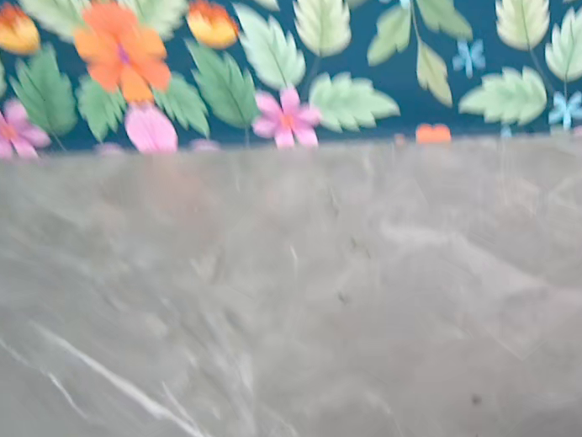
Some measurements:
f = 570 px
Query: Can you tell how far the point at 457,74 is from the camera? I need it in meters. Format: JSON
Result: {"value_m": 0.453}
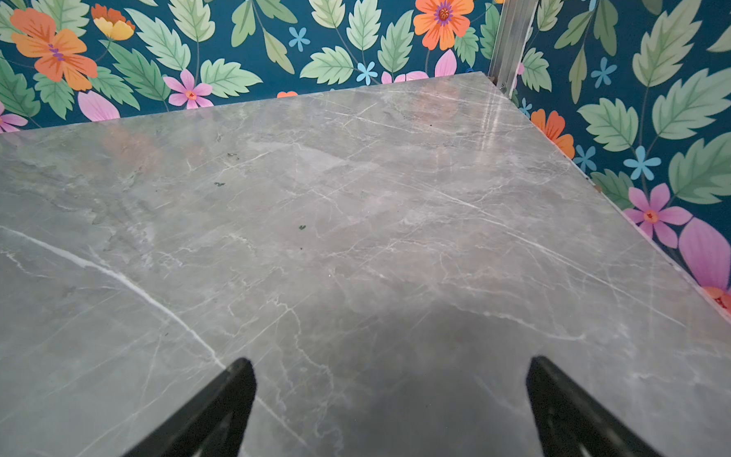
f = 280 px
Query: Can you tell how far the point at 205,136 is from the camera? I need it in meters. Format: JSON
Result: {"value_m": 0.345}
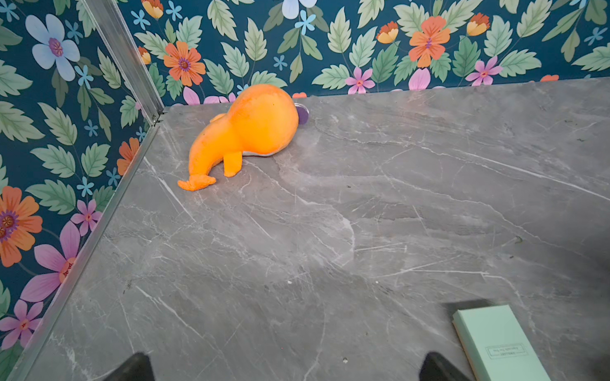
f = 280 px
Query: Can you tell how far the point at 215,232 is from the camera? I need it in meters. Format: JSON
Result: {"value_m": 0.399}
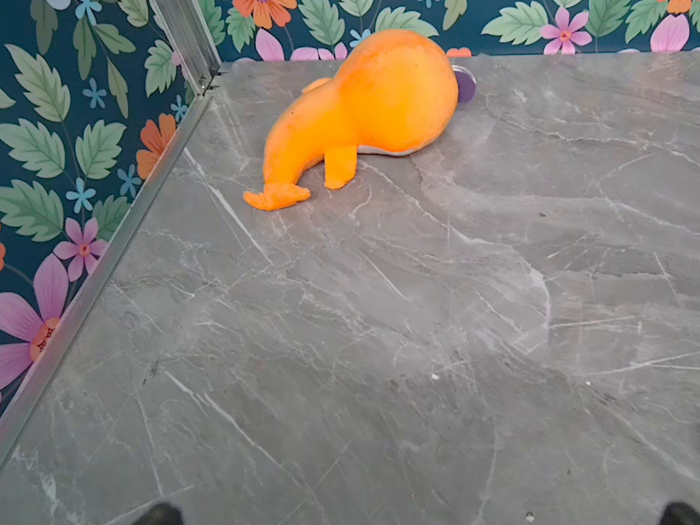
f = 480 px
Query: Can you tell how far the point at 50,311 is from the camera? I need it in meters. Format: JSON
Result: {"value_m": 0.512}
